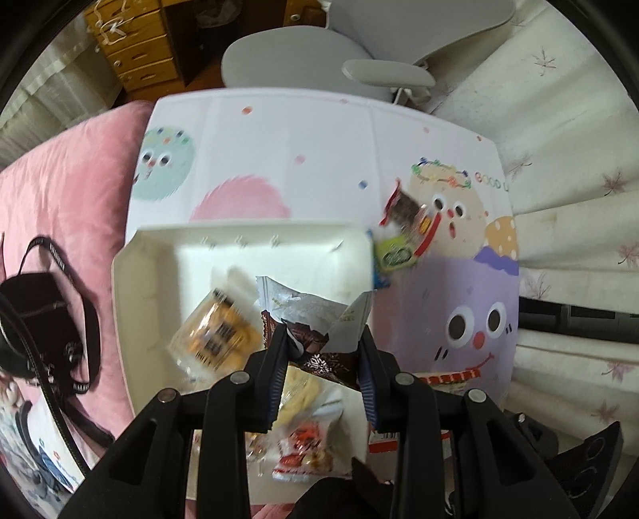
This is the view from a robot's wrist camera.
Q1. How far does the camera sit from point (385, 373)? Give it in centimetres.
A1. 8.2 cm

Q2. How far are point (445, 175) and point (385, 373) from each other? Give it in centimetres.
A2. 38.3 cm

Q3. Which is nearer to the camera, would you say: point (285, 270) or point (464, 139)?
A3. Point (285, 270)

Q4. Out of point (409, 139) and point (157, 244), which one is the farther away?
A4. Point (409, 139)

